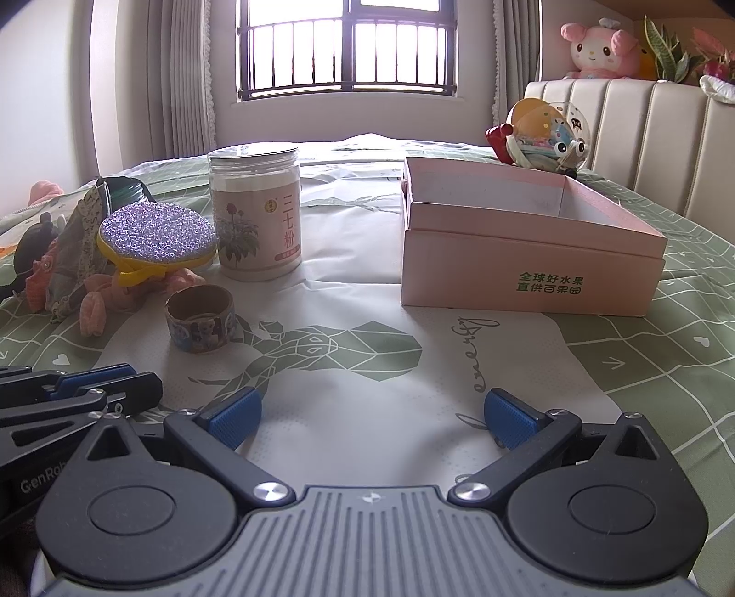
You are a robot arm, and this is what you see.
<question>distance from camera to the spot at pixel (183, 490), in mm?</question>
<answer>50 millimeters</answer>
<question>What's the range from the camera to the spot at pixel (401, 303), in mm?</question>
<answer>216 millimeters</answer>
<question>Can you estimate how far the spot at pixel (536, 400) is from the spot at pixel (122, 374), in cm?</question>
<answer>20.8 centimeters</answer>
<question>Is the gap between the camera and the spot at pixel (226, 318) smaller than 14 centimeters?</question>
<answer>no</answer>
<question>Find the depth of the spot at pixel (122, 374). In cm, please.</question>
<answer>14.0 centimeters</answer>
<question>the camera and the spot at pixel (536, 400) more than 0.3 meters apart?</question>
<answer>no</answer>
